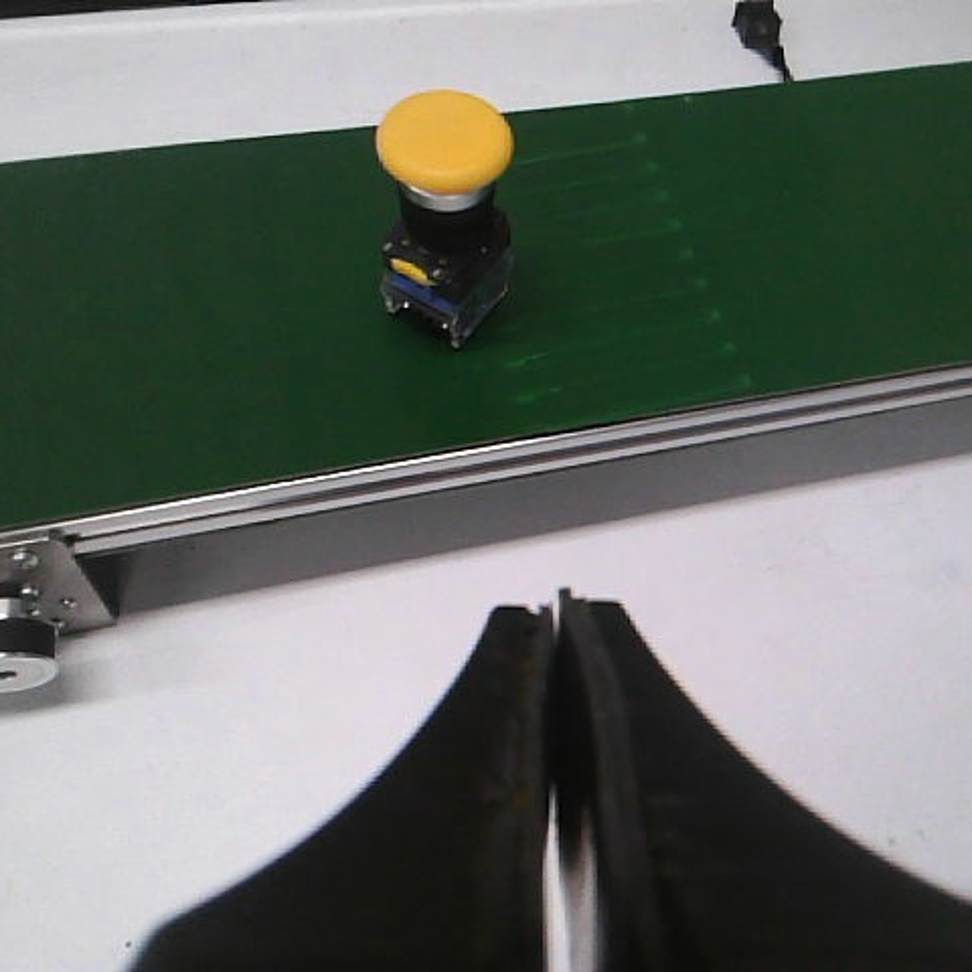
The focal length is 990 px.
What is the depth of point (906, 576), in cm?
37.9
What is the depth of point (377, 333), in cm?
33.4
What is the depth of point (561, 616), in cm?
11.9
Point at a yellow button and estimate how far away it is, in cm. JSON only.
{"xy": [442, 140], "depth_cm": 27.6}
